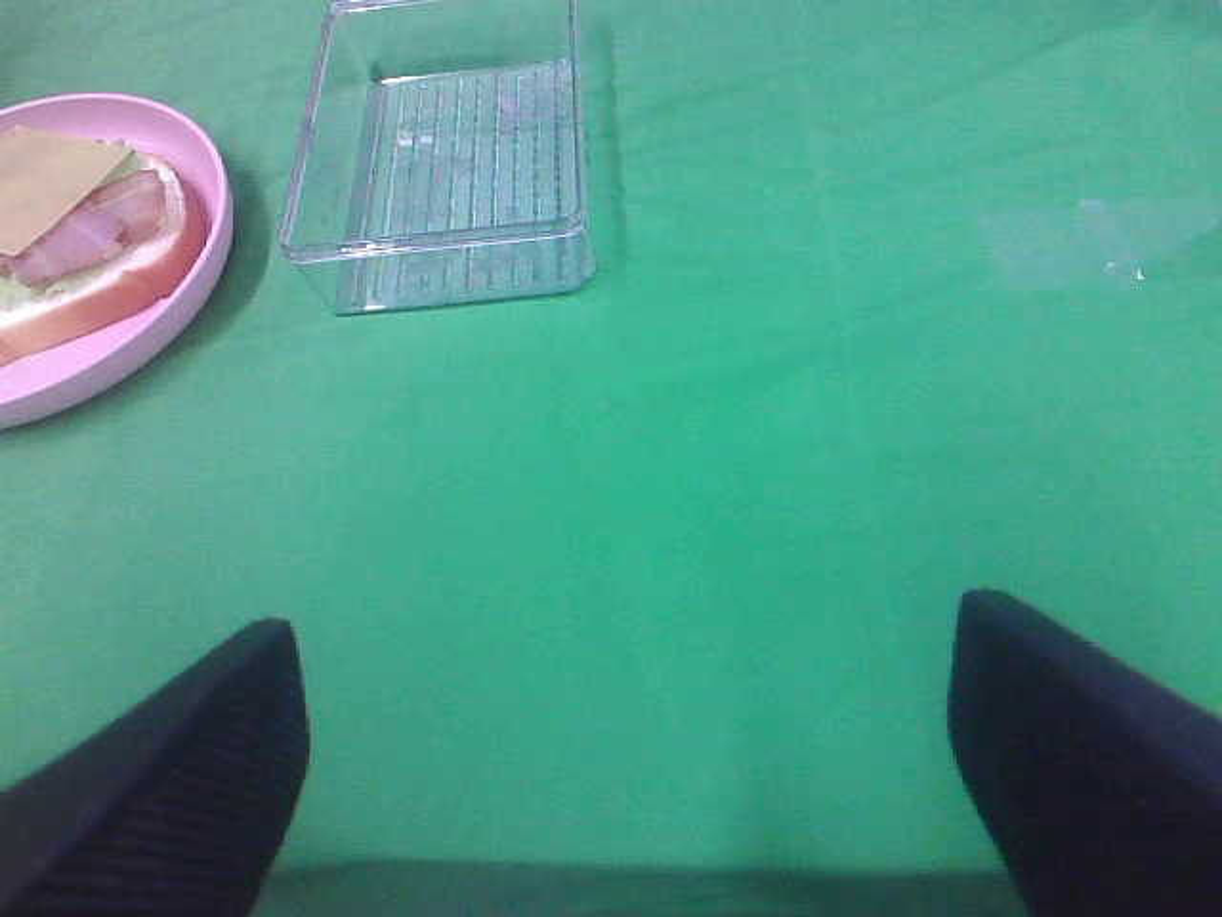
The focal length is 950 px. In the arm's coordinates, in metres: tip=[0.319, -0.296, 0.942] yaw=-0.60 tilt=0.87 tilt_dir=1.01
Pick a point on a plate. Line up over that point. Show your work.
Plate: pixel (62, 377)
Going straight down, the gripper lands at: (623, 842)
Offset right in the picture ≈ -0.231 m
Offset up in the picture ≈ 0.180 m
Picture right, in the arm's axes = (cos(yaw), sin(yaw)) = (cos(-0.60), sin(-0.60)) = (0.825, -0.565)
Picture up, in the arm's axes = (-sin(yaw), cos(yaw)) = (0.565, 0.825)
Move = offset right · picture right + offset up · picture up = -0.231 · (0.825, -0.565) + 0.180 · (0.565, 0.825) = (-0.089, 0.279) m
New position = tip + move = (0.319, -0.296) + (-0.089, 0.279) = (0.230, -0.017) m
Distance to move = √((-0.089)² + 0.279²) = 0.293 m
Lined up to begin with (within 0.02 m)? 0.293 ≥ 0.02, so no
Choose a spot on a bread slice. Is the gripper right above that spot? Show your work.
Bread slice: pixel (142, 276)
Going straight down, the gripper lands at: (623, 842)
Offset right in the picture ≈ -0.219 m
Offset up in the picture ≈ 0.244 m
Picture right, in the arm's axes = (cos(yaw), sin(yaw)) = (cos(-0.60), sin(-0.60)) = (0.825, -0.565)
Picture up, in the arm's axes = (-sin(yaw), cos(yaw)) = (0.565, 0.825)
Move = offset right · picture right + offset up · picture up = -0.219 · (0.825, -0.565) + 0.244 · (0.565, 0.825) = (-0.043, 0.325) m
New position = tip + move = (0.319, -0.296) + (-0.043, 0.325) = (0.276, 0.029) m
Distance to move = √((-0.043)² + 0.325²) = 0.328 m
Lined up (within 0.02 m)? 0.328 ≥ 0.02, so no
